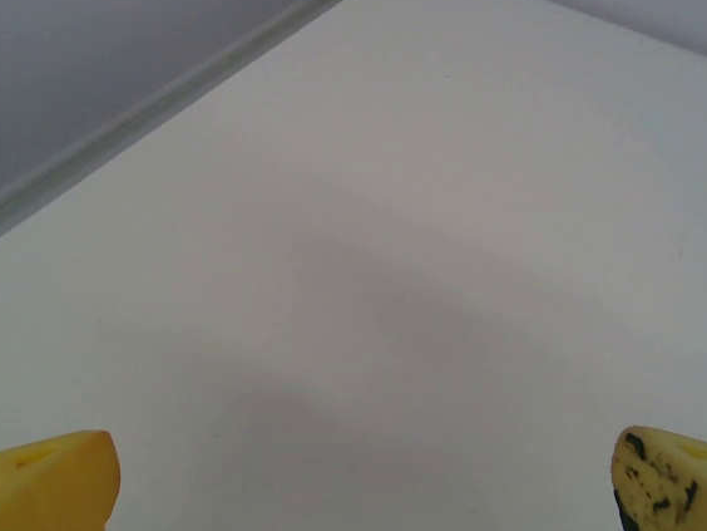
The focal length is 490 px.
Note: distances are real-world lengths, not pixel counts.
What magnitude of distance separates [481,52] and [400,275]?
23.0cm

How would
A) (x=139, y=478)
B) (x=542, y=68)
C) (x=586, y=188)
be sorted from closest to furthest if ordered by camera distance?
(x=139, y=478) → (x=586, y=188) → (x=542, y=68)

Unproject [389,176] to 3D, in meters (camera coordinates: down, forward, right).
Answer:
(-0.051, 0.282, 0.020)

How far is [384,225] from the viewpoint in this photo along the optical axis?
25.9 cm

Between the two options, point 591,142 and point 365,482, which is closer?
point 365,482

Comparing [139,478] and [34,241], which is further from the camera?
[34,241]

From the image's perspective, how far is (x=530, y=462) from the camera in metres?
0.191

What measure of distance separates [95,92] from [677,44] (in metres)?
0.448

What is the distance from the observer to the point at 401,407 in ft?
0.654

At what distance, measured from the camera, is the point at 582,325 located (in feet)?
0.761

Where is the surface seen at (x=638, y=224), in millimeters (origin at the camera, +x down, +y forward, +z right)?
(-24, 278, 163)

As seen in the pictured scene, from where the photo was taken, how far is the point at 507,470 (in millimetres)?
188

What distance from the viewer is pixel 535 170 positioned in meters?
0.298

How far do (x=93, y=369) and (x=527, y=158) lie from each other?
0.261 metres

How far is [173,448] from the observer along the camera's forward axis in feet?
0.595

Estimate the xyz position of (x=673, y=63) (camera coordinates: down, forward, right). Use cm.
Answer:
(-16.3, 39.4, 26.0)

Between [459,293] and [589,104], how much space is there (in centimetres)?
20.5

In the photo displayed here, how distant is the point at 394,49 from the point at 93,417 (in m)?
0.311

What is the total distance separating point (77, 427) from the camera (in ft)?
0.600

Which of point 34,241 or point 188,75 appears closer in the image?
point 34,241

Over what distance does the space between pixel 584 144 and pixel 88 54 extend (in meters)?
0.317

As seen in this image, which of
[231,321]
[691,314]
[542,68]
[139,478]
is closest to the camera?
[139,478]

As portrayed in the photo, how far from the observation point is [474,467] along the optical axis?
0.615ft
